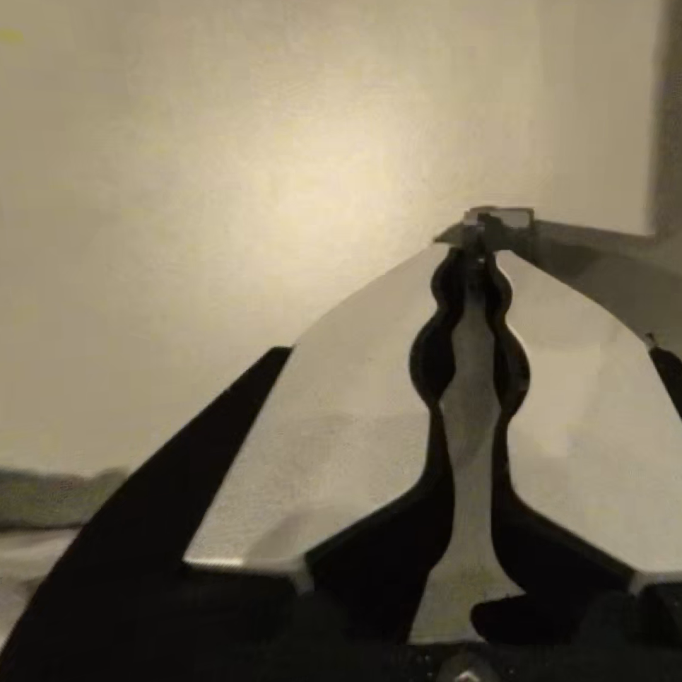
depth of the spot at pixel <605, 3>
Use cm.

roughly 11.4 cm

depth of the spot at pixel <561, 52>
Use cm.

roughly 12.0 cm

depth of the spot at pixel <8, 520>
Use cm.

roughly 22.2 cm

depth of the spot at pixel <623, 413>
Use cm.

roughly 7.6 cm

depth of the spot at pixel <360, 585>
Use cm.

roughly 7.1 cm

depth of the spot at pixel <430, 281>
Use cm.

roughly 10.9 cm

